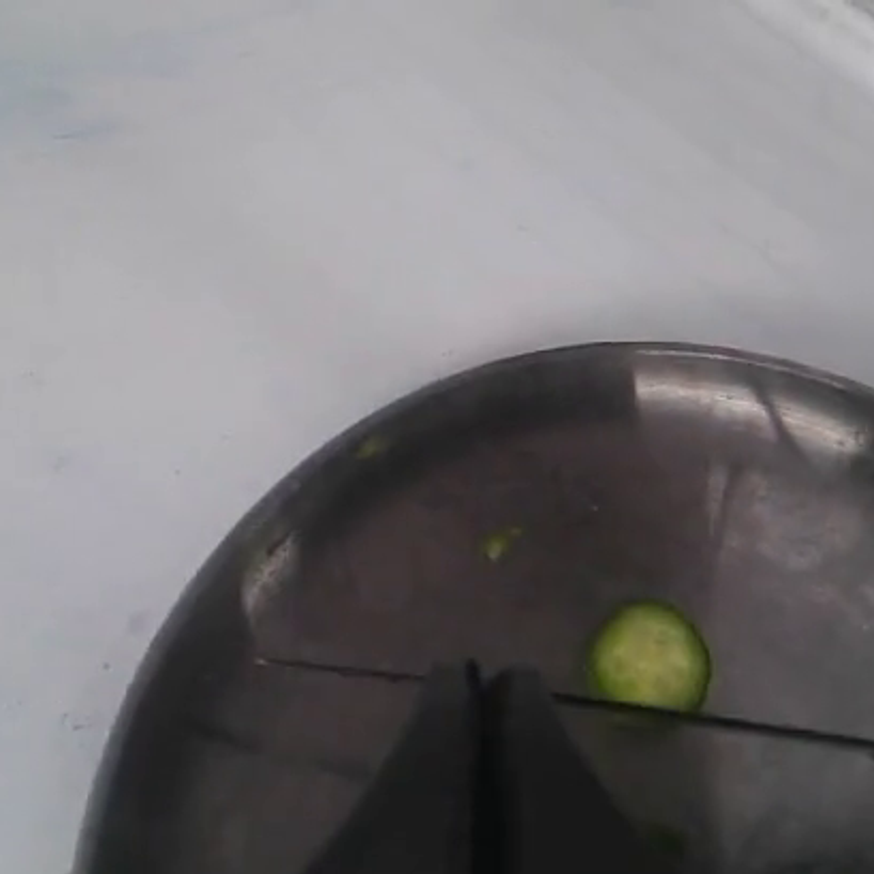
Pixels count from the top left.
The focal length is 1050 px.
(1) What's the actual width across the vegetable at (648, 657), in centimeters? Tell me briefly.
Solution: Maybe 2.8 cm.
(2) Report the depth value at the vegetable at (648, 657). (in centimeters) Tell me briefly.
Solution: About 23.6 cm.
